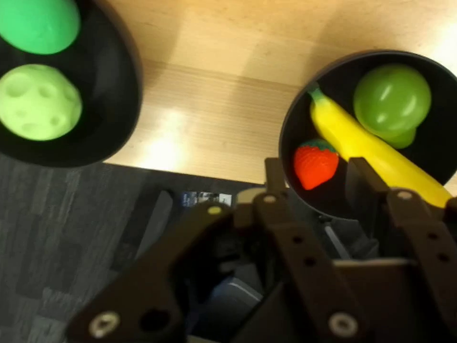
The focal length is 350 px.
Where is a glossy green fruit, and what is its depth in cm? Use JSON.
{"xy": [392, 99], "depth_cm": 30.1}
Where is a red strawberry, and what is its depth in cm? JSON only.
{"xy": [314, 172], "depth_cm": 33.8}
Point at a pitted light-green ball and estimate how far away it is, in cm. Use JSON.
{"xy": [36, 102], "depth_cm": 29.4}
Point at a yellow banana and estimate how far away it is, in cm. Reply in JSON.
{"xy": [382, 155], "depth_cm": 31.6}
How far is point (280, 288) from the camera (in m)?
0.084
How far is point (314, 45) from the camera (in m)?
0.326
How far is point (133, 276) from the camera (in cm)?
8.7
